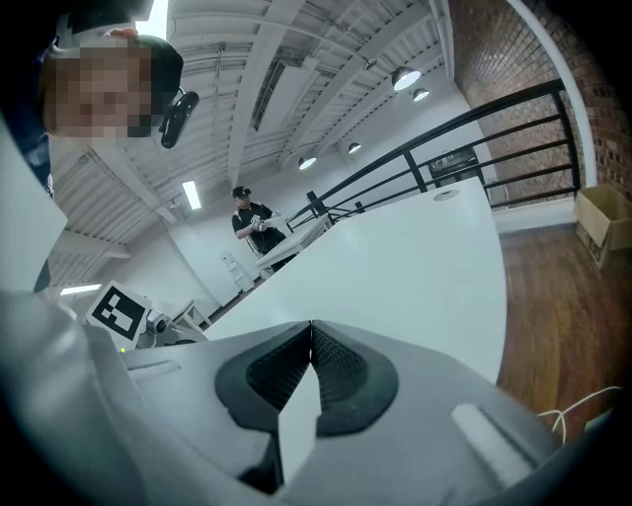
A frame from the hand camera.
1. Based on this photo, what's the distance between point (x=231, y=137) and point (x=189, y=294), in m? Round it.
About 3.84 m.
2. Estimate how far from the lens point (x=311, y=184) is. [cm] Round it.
About 520 cm.
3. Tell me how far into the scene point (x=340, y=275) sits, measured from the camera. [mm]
About 286 mm.
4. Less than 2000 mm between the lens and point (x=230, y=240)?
No.
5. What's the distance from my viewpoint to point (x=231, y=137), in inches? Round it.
About 87 in.
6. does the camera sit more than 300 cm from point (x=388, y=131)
Yes.
